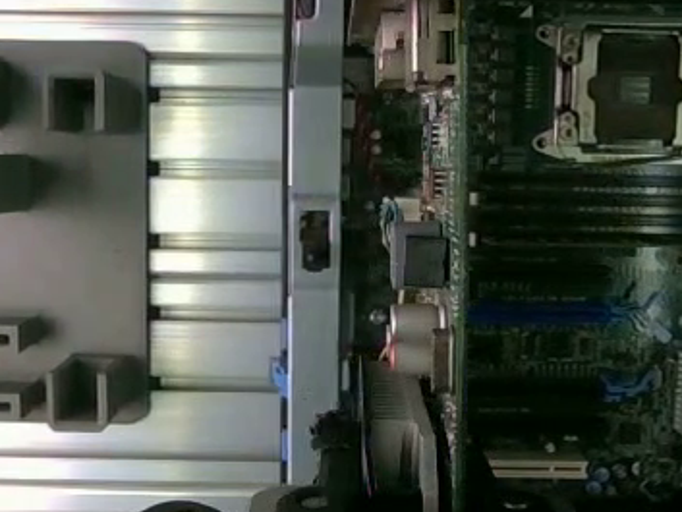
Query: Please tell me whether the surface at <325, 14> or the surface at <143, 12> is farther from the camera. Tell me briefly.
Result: The more distant is the surface at <143, 12>.
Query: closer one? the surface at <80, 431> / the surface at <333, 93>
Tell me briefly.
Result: The surface at <333, 93> is the nearer one.
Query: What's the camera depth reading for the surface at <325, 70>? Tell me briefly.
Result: Its depth is about 0.247 m.
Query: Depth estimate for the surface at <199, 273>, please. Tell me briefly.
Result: Its depth is about 0.418 m.
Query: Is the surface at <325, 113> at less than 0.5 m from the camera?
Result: yes
